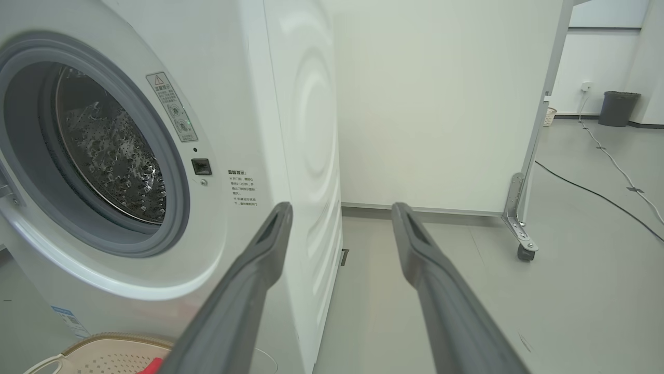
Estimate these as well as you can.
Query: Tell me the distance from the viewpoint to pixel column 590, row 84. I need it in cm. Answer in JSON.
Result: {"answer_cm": 264.7}
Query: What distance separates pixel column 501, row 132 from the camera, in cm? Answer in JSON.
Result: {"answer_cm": 79.8}
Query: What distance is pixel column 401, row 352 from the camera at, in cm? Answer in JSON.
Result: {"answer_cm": 57.1}
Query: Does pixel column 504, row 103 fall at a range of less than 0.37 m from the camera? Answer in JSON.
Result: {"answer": false}
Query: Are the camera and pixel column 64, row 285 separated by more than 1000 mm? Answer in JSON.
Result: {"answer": false}
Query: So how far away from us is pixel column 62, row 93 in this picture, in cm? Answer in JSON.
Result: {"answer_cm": 40.4}
